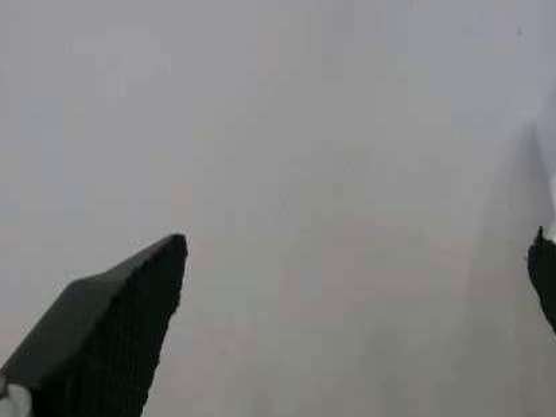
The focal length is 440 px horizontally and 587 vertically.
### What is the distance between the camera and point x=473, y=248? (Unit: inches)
14

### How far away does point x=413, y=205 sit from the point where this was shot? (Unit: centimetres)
35

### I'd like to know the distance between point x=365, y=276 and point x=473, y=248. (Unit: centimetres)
9

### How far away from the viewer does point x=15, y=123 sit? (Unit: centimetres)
35

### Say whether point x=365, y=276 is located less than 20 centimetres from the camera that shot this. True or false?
false

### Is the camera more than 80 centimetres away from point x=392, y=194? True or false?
false

